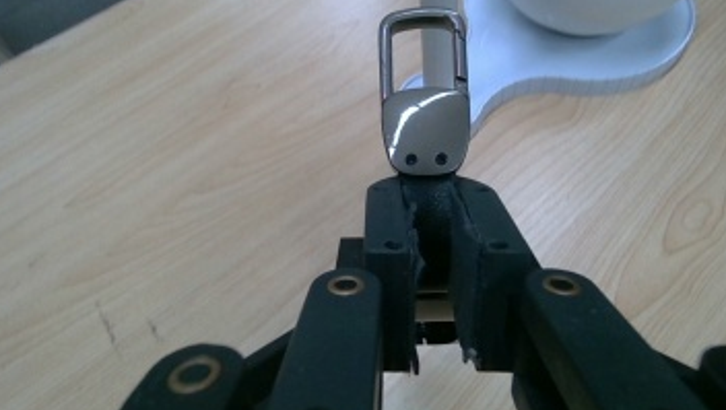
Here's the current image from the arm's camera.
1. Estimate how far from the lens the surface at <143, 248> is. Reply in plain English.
The surface at <143, 248> appears at a camera distance of 28.3 cm.
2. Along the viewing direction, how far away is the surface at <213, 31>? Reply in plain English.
Relative to the camera, the surface at <213, 31> sits at a depth of 37.7 cm.
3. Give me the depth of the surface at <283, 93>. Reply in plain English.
The photo places the surface at <283, 93> at a depth of 33.3 cm.
